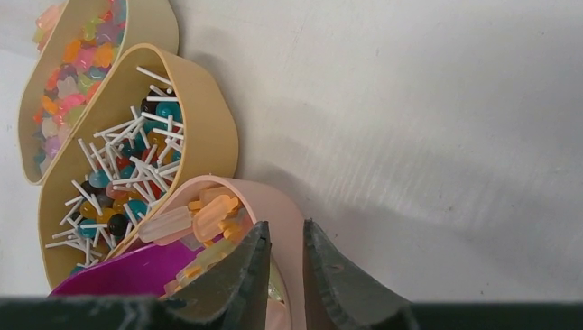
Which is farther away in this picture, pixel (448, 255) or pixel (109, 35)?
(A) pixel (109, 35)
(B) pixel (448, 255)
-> (A) pixel (109, 35)
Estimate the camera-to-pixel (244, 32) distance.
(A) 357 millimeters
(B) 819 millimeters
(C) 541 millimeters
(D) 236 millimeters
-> (D) 236 millimeters
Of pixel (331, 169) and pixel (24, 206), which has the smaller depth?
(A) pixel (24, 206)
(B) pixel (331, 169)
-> (B) pixel (331, 169)
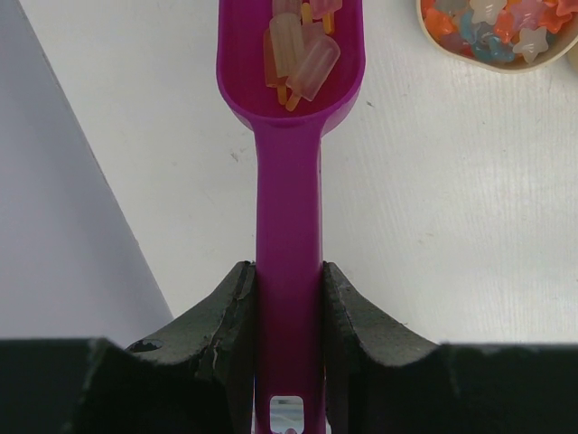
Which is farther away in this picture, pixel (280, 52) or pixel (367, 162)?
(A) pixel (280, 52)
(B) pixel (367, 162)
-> (B) pixel (367, 162)
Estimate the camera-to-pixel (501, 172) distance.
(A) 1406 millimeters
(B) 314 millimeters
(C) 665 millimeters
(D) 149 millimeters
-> (B) 314 millimeters
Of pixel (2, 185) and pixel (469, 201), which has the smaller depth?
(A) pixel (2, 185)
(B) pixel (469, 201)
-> (B) pixel (469, 201)
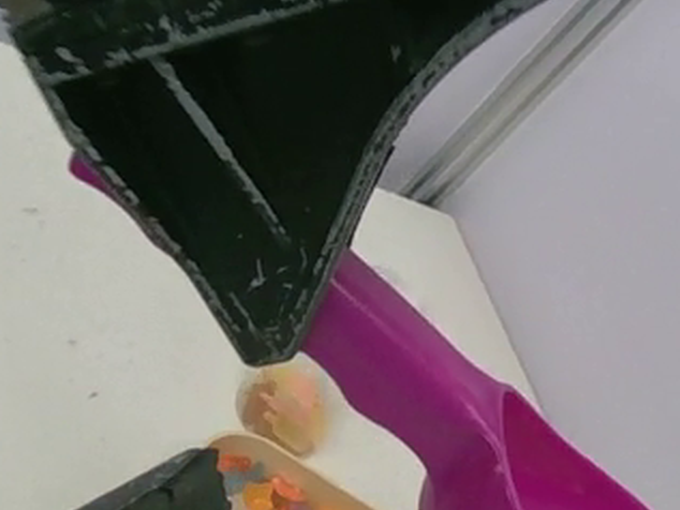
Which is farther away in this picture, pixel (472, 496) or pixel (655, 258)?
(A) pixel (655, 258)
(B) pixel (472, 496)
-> (A) pixel (655, 258)
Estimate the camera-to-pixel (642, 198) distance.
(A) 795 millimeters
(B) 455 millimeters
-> (A) 795 millimeters
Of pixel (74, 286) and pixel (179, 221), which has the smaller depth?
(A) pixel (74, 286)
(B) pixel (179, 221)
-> (B) pixel (179, 221)
